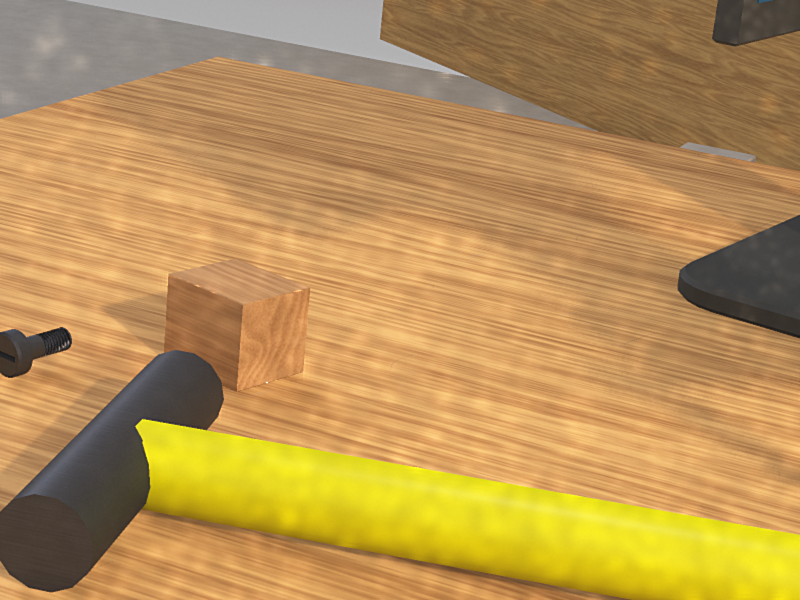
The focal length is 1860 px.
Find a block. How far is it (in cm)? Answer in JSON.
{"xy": [238, 321], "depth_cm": 59.9}
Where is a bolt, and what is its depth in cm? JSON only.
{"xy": [29, 349], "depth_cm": 59.5}
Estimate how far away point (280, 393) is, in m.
0.609
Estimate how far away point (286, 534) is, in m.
0.503
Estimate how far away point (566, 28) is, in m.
5.061
